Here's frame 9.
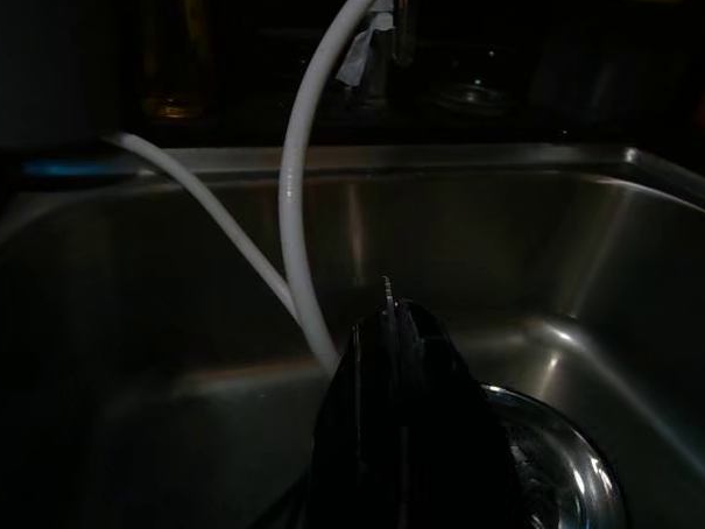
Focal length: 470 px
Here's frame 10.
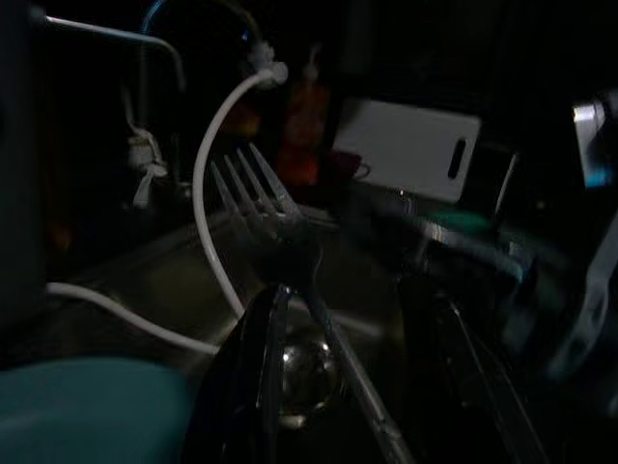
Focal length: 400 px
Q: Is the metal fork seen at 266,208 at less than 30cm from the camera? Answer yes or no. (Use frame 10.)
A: Yes
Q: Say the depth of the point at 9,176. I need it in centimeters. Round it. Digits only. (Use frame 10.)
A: 28
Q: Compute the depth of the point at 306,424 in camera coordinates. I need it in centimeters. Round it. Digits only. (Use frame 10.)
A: 51
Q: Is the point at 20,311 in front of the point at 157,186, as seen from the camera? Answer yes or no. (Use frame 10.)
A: Yes
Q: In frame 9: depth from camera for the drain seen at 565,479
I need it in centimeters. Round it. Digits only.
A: 31
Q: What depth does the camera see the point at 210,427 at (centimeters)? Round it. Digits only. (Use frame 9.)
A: 37
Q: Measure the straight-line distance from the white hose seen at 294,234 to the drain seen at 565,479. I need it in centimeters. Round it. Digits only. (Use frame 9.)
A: 25
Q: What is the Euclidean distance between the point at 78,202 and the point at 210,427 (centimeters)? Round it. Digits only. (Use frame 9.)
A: 19
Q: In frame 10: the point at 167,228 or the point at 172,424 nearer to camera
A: point at 172,424
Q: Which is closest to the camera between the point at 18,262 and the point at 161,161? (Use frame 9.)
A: point at 18,262
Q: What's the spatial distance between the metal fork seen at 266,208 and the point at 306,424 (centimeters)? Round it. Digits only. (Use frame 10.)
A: 46
